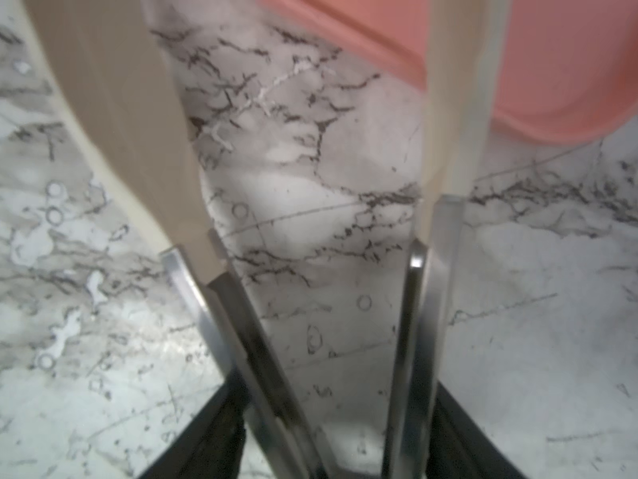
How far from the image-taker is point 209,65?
0.09 m

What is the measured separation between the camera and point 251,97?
8.9cm

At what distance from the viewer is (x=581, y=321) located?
0.10 metres

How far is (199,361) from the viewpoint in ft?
0.33

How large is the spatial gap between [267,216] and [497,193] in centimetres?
8.4

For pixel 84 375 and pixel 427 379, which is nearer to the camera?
pixel 427 379

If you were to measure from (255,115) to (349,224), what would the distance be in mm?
47

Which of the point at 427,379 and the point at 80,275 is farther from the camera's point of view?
the point at 80,275

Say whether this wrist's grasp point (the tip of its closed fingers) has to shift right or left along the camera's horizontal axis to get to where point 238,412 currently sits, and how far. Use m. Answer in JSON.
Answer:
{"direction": "left", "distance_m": 0.026}

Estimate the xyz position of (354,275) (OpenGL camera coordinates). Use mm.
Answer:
(13, -12, -97)

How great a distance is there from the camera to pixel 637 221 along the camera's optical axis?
9.6cm

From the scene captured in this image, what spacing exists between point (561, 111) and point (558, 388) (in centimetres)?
10.0

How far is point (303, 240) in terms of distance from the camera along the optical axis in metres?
0.10

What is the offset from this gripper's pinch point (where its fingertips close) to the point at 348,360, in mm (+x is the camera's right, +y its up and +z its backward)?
(7, 5, -5)

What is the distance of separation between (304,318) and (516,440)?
3.88 inches

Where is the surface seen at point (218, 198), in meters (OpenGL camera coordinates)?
(-0.034, 0.013, -0.093)

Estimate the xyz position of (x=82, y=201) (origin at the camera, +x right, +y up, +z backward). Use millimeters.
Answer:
(-78, 12, -93)

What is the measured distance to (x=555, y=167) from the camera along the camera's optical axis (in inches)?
3.66

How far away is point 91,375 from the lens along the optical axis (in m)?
0.10

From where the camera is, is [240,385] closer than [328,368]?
Yes

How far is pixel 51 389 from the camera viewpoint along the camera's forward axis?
3.96 inches

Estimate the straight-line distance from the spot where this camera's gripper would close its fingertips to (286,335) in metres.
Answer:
0.02

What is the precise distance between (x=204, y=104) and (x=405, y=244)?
8.2 cm

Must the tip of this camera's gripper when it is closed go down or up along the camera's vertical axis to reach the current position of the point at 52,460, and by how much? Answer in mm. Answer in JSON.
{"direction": "down", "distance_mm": 27}

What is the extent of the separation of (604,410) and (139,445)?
0.18m
